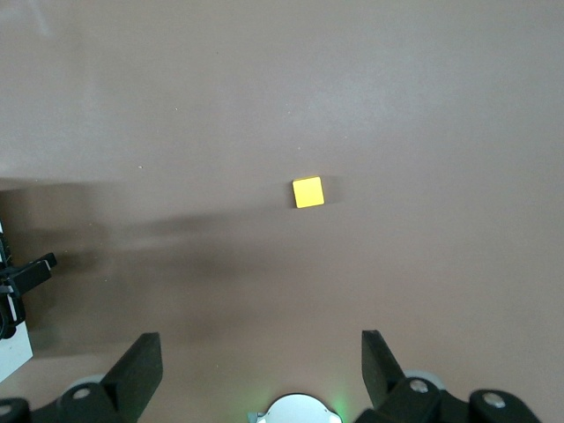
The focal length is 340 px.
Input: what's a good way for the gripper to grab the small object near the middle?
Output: squeeze gently on two opposite flat sides
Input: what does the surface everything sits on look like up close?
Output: smooth and plain, a bit shiny, with a few tiny specks
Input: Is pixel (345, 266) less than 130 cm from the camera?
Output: Yes
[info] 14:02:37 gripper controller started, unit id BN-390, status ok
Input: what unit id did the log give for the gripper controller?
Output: BN-390
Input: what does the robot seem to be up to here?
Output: it looks like it's getting ready to pick up a small yellow cube.
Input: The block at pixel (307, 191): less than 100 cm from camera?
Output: Yes
